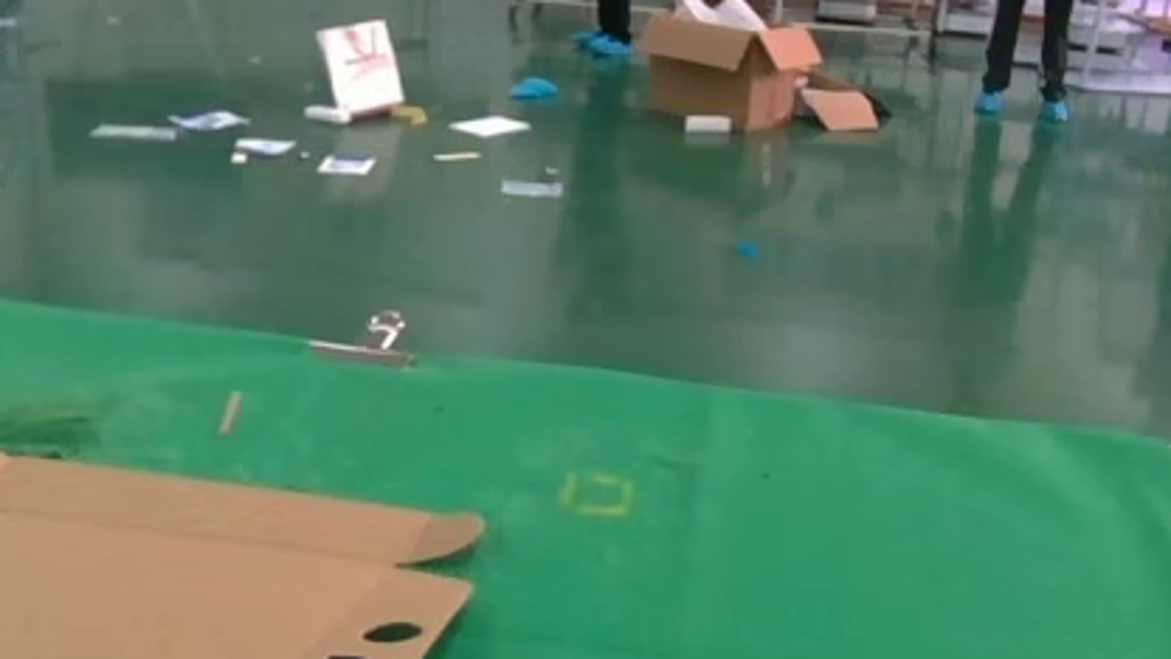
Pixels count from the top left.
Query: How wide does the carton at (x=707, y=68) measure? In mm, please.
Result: 344mm
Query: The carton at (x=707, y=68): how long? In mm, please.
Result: 573mm
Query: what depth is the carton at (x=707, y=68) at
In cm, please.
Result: 425.5cm
